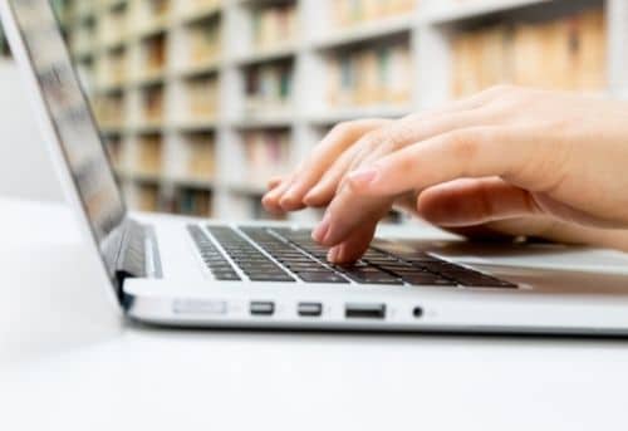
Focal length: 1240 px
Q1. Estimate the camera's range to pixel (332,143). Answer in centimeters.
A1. Pixel (332,143) sits about 47.8 centimeters away.

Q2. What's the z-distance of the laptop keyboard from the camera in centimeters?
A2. 42.1 centimeters or so.

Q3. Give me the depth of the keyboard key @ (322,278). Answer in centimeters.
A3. About 37.5 centimeters.

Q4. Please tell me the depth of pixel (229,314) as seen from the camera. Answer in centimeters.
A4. That's 33.9 centimeters.

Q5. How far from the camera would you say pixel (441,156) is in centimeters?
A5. Depth: 36.6 centimeters.

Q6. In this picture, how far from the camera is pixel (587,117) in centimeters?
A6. Estimated at 38.4 centimeters.

